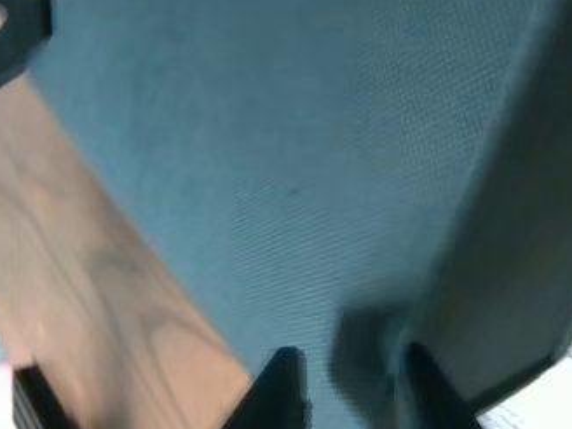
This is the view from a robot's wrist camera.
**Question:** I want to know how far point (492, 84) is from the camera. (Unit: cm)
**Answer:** 6.9

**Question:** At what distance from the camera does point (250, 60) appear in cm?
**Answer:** 11.3

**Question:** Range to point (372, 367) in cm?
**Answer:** 9.2

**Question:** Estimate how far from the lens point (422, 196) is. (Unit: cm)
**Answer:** 8.0

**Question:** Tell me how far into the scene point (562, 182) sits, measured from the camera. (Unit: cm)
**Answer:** 8.9

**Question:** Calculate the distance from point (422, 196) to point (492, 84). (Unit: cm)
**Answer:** 1.9

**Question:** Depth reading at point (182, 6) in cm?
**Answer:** 13.3

